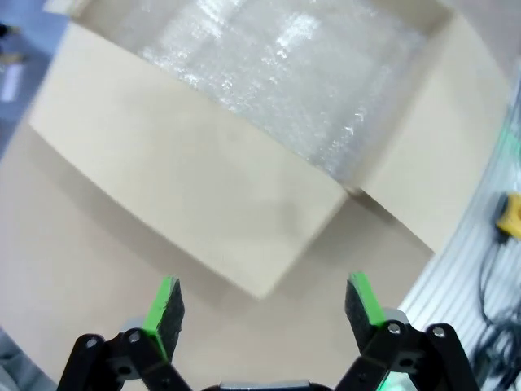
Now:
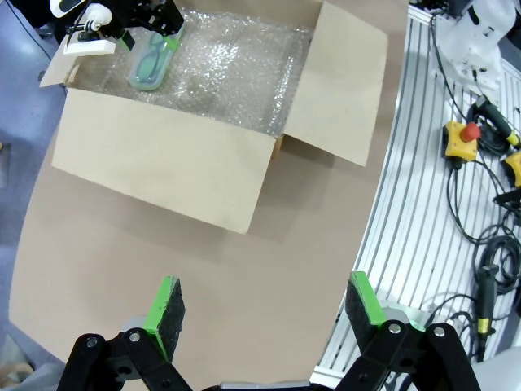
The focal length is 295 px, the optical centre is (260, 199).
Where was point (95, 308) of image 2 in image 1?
[60, 304]
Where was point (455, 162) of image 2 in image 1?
[502, 235]
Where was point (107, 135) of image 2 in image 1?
[106, 107]
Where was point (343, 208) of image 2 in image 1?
[386, 279]
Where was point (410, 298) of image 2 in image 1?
hidden
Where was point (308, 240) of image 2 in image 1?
[334, 306]
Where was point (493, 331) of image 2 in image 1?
out of view
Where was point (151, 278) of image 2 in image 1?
[132, 295]
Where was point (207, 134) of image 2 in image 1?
[253, 154]
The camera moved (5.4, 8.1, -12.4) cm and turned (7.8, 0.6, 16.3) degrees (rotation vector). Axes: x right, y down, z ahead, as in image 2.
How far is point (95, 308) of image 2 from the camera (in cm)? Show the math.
In image 1: (60, 304)
Lens distortion: too large to triangulate
Estimated depth ~ 42.9 cm
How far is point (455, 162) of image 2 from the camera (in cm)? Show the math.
In image 1: (502, 235)
Lens distortion: too large to triangulate
Estimated depth ~ 59.2 cm
